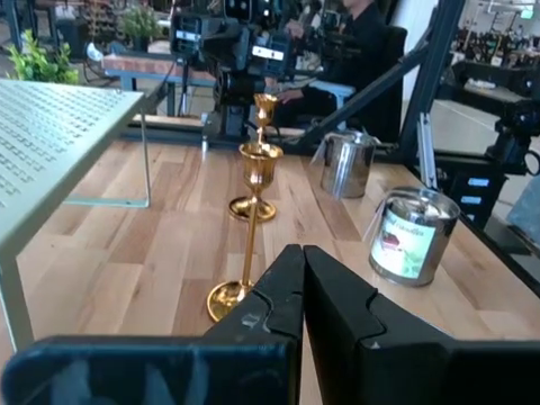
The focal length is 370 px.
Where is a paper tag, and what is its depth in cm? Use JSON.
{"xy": [403, 241], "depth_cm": 39.2}
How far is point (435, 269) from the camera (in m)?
0.42
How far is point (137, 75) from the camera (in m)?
1.71
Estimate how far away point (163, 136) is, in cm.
72.5
